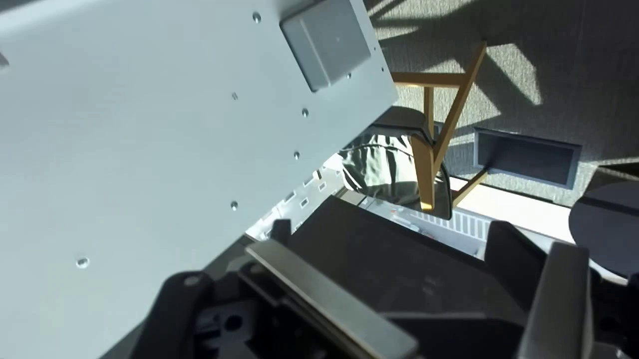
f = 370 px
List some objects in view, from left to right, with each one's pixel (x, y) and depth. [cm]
wooden armchair: [428, 159], 138.4 cm
round black table: [604, 221], 144.3 cm

